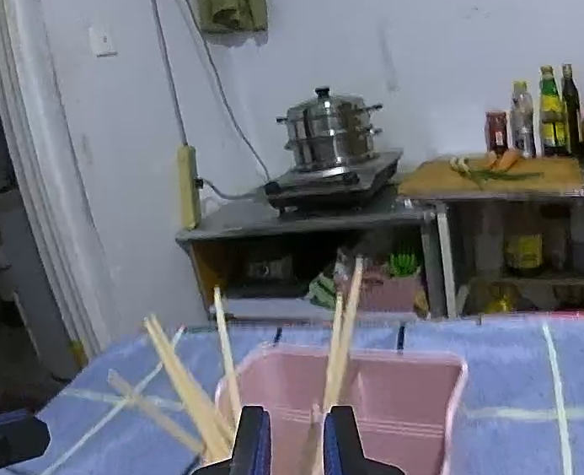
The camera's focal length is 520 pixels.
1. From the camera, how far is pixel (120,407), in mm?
about 569 millimetres
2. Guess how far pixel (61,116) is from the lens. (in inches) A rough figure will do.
about 47 inches
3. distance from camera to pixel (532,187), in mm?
about 1046 millimetres
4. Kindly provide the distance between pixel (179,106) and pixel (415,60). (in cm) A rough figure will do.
about 73 centimetres
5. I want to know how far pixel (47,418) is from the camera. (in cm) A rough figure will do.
about 57 centimetres
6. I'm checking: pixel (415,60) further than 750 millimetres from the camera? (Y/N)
Y
